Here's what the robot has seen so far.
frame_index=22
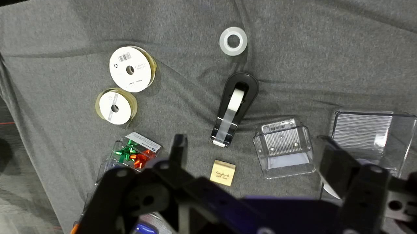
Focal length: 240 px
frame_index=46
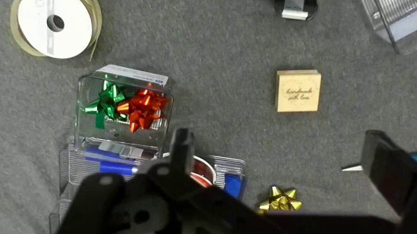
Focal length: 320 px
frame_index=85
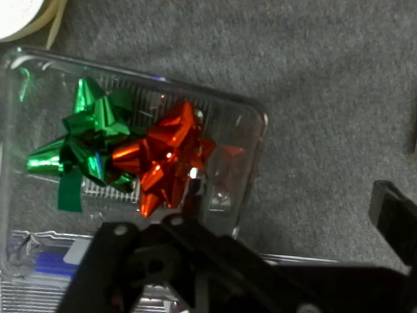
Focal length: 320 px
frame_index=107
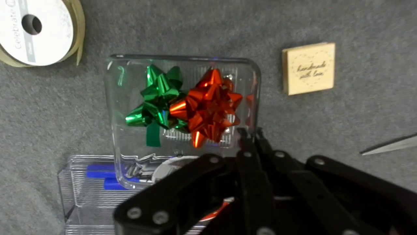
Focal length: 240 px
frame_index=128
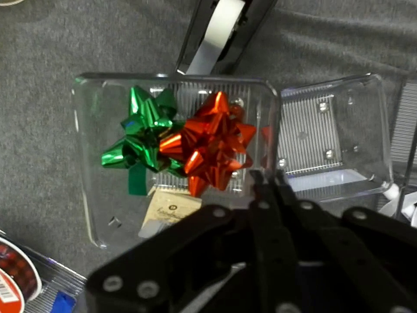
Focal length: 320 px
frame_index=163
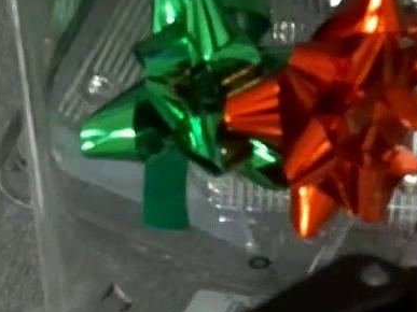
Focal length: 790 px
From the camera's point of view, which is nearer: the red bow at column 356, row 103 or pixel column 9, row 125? Should be the red bow at column 356, row 103.
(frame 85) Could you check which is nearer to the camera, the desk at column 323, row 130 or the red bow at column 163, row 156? The red bow is nearer the lens.
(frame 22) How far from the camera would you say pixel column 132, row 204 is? 11 centimeters from the camera.
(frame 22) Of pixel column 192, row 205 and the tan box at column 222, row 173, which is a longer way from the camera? Probably the tan box at column 222, row 173.
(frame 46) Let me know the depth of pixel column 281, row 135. About 45 centimeters from the camera.
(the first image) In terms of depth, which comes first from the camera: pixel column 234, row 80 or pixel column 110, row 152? Pixel column 234, row 80 is nearer the lens.
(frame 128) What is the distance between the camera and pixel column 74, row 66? Close to 34 centimeters.
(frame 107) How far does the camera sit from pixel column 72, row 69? 28 centimeters, roughly.
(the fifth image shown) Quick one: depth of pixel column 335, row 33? It's 33 centimeters away.
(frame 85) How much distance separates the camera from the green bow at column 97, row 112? 15 centimeters from the camera.
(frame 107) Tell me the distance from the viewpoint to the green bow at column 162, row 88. The green bow at column 162, row 88 sits about 21 centimeters away.
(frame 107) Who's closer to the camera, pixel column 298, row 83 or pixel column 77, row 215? Going with pixel column 298, row 83.
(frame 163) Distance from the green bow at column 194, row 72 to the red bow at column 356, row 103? 4 centimeters
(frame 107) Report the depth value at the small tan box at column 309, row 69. About 27 centimeters from the camera.
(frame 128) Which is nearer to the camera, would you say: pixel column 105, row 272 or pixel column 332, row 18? That's pixel column 105, row 272.
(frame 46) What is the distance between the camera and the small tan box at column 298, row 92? About 40 centimeters.
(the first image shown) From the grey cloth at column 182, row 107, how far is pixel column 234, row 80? Estimated: 16 centimeters.
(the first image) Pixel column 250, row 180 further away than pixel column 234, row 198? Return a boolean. true
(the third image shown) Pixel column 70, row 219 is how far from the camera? Estimated at 23 centimeters.
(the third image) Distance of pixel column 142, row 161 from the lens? I'd say 15 centimeters.
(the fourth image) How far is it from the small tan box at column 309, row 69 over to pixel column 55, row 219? I get 41 centimeters.
